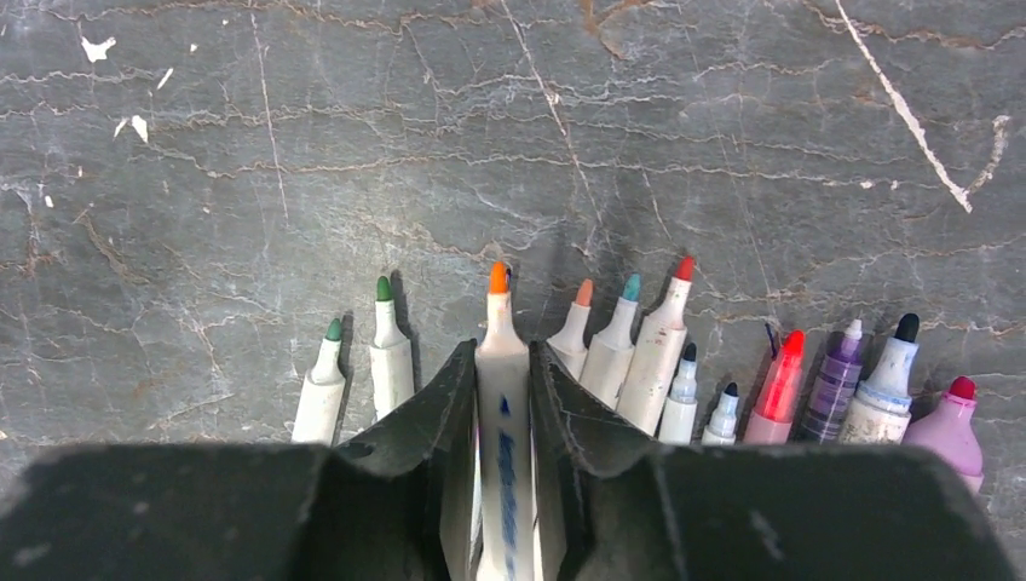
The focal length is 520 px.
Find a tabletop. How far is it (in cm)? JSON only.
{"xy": [242, 121], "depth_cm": 15.6}
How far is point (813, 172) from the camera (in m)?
0.142
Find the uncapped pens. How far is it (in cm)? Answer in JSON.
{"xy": [653, 345], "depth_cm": 15.4}
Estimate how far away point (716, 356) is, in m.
0.155
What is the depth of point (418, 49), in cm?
14.7
